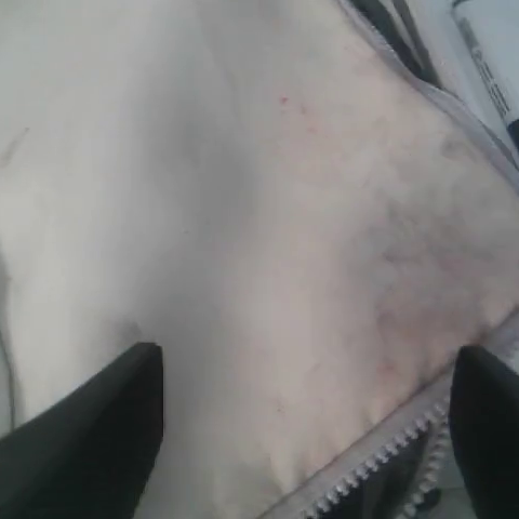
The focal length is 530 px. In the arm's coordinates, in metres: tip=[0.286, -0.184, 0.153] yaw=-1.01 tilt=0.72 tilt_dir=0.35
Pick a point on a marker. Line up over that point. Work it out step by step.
Marker: at (496, 91)
Going straight down, the gripper lands at: (253, 404)
Offset right in the image ≈ 0.146 m
Offset up in the image ≈ 0.188 m
Image right, in the arm's axes = (cos(yaw), sin(yaw)) = (cos(-1.01), sin(-1.01)) = (0.532, -0.847)
Image up, in the arm's axes = (-sin(yaw), cos(yaw)) = (0.847, 0.532)
Move = offset right · image right + offset up · image up = 0.146 · (0.532, -0.847) + 0.188 · (0.847, 0.532) = (0.237, -0.024) m
Goal = tip + move = (0.286, -0.184) + (0.237, -0.024) = (0.523, -0.208) m
Length of the move = √(0.237² + (-0.024)²) = 0.238 m
Lined up before the move (within 0.02 m)? 0.238 ≥ 0.02, so no
